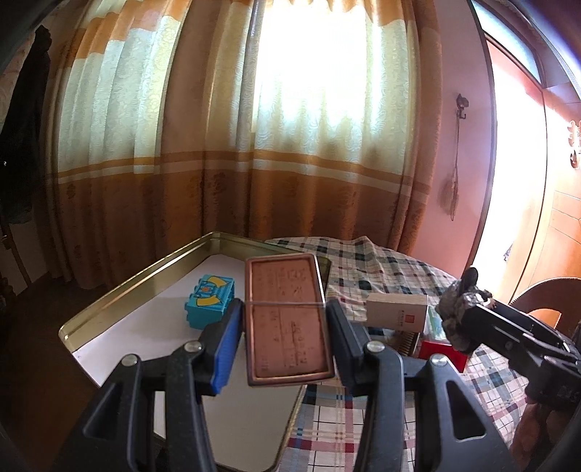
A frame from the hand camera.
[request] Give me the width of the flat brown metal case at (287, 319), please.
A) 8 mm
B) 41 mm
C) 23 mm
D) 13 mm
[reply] B) 41 mm
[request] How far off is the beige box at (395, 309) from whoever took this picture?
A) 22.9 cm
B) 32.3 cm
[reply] A) 22.9 cm
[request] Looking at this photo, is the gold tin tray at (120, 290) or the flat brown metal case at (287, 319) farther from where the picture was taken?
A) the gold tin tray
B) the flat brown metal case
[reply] A) the gold tin tray
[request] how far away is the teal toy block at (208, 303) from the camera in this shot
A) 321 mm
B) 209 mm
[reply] B) 209 mm
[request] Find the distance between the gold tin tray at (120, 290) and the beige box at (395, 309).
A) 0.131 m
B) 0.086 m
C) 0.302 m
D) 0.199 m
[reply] C) 0.302 m
